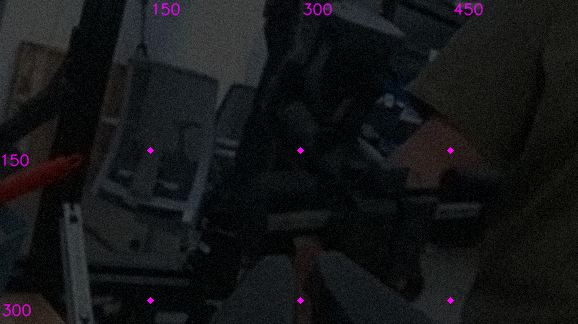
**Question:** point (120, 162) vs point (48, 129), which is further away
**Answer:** Probably point (120, 162).

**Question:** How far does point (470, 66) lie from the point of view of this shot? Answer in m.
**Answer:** Its depth is about 0.61 m.

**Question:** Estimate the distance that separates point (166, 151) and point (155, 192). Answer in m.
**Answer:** About 0.20 m apart.

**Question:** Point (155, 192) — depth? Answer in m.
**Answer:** Estimated at 3.21 m.

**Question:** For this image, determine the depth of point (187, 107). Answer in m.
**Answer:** 3.29 m.

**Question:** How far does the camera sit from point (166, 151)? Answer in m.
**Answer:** The depth is 3.27 m.

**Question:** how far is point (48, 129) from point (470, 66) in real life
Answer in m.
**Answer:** Roughly 0.46 m.

